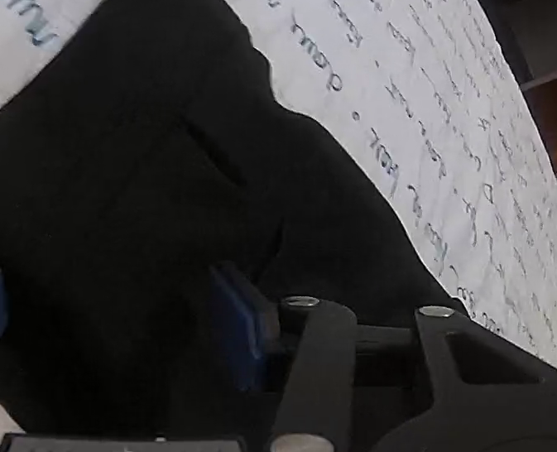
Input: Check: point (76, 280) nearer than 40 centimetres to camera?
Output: Yes
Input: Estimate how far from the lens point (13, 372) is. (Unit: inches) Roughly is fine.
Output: Depth: 6 inches.
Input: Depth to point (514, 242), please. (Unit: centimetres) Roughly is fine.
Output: Somewhere near 63 centimetres.
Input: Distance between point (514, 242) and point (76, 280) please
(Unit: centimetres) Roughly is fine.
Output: That's roughly 56 centimetres.
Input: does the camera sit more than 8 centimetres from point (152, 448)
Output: No
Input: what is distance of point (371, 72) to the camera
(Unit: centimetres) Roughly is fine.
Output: Looks like 40 centimetres.
